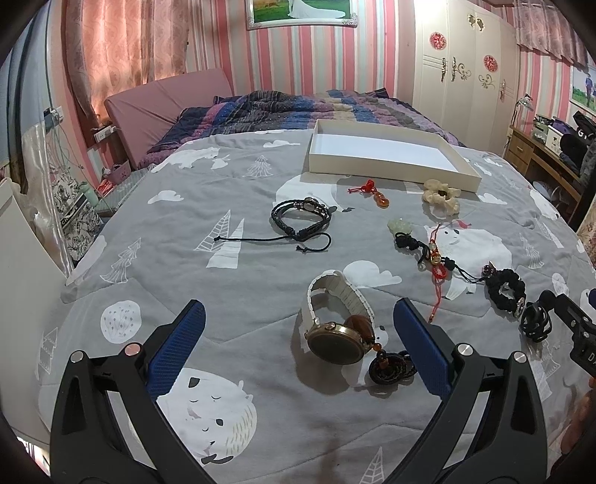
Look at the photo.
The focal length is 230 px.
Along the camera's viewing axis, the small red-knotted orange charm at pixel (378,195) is 31.6 centimeters out.
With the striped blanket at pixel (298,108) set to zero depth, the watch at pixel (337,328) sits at -144.7 centimeters.
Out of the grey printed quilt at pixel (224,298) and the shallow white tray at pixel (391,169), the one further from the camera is the shallow white tray.
